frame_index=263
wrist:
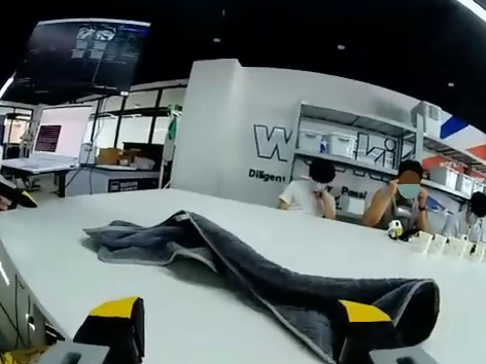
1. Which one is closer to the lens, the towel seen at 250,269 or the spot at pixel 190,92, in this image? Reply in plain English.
Out of the towel seen at 250,269 and the spot at pixel 190,92, closest to the camera is the towel seen at 250,269.
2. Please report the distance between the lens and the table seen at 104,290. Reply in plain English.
The camera sees the table seen at 104,290 at a depth of 23.9 centimetres.
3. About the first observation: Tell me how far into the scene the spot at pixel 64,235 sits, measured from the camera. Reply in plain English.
The spot at pixel 64,235 has a depth from the camera of 36.4 centimetres.
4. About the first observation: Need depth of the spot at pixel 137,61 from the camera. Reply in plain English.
Relative to the camera, the spot at pixel 137,61 sits at a depth of 76.5 centimetres.
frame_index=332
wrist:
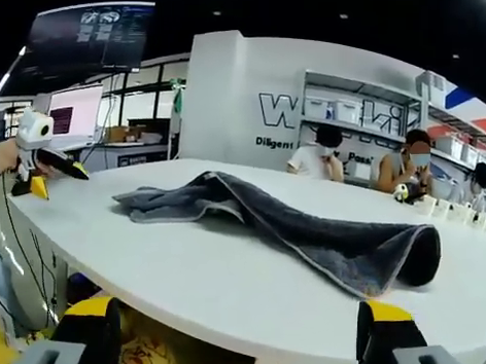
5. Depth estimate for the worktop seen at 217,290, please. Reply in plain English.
From the lens, the worktop seen at 217,290 is about 23.7 centimetres away.
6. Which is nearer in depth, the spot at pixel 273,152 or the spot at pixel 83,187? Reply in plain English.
Of the two, the spot at pixel 273,152 and the spot at pixel 83,187, the one nearest the camera is the spot at pixel 83,187.
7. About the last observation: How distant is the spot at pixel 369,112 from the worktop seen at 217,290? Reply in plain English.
Measured in 3D, the distance from the worktop seen at 217,290 to the spot at pixel 369,112 is 316.3 centimetres.
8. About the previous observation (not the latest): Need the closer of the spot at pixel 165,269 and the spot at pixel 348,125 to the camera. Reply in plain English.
Looking at the spot at pixel 165,269 and the spot at pixel 348,125, what sits nearer the lens is the spot at pixel 165,269.
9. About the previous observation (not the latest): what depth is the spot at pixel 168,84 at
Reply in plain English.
The camera sees the spot at pixel 168,84 at a depth of 379.3 centimetres.
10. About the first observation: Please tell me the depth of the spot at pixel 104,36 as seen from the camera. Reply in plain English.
Judging by eye, the spot at pixel 104,36 is 64.2 centimetres from the camera.
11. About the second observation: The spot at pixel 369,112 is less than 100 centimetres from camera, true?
no
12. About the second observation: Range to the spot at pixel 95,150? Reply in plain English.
The scene depth at the spot at pixel 95,150 is 219.5 centimetres.
